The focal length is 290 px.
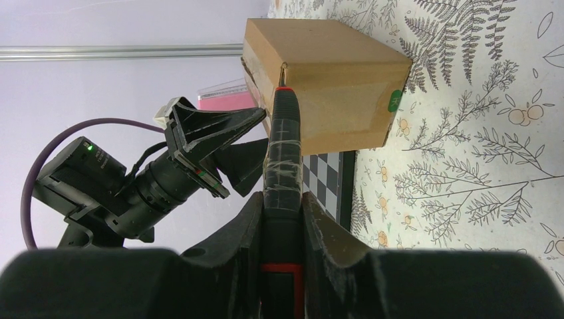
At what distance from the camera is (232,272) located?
6.5 centimetres

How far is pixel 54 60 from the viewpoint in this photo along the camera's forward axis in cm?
83.8

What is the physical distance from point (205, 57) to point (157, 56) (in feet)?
0.481

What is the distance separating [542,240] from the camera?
0.541ft

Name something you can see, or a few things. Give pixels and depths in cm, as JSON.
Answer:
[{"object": "red-and-black cutter", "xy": [282, 133], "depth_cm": 15.0}]

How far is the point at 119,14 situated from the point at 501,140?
2.882ft

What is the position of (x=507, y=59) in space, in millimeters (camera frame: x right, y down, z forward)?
(135, -63, 172)

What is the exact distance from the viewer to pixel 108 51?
85.6 centimetres

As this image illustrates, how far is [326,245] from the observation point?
7.9 centimetres

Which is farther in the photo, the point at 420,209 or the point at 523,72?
the point at 420,209

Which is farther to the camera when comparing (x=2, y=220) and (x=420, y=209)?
(x=2, y=220)

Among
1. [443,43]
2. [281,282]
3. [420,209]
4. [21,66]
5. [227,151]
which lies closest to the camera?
[281,282]

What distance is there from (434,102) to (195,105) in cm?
80.4

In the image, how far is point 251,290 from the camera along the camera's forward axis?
94 mm

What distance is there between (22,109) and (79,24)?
11.56 inches

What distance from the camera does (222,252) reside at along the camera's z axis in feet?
0.240

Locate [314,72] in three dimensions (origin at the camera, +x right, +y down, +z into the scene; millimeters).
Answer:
(24, -73, 232)

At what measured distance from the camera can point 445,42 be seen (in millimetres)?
215
